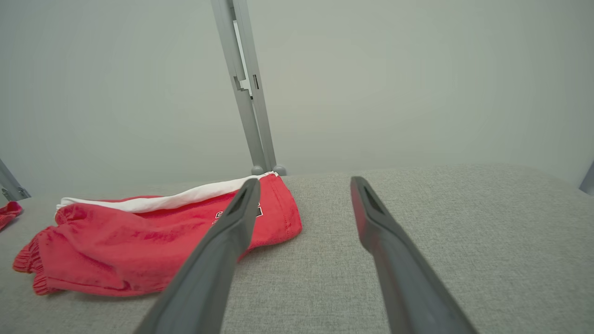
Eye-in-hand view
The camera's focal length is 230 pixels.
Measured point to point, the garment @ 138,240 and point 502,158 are 814 millimetres apart.
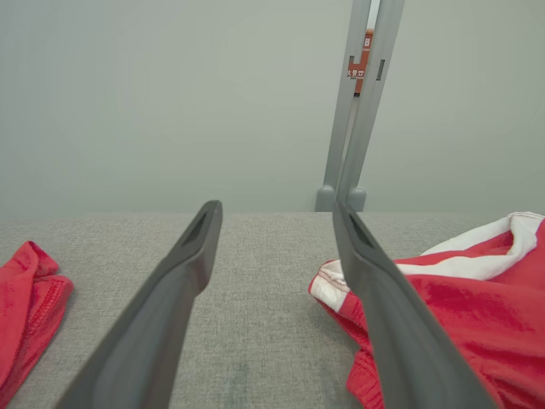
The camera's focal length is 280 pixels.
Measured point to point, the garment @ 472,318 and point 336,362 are 79 millimetres apart.
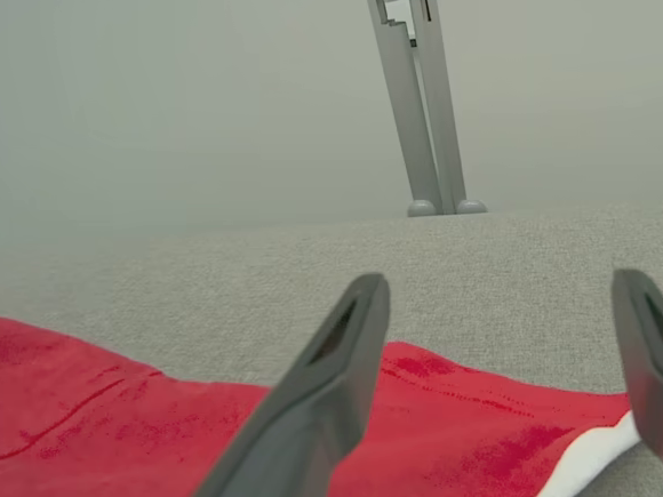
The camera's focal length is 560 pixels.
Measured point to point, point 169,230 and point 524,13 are 602 millimetres apart.
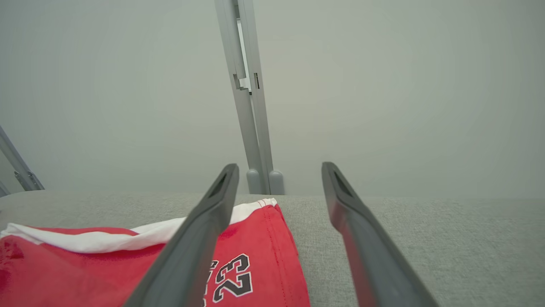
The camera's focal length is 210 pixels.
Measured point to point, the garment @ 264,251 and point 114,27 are 633 millimetres apart.
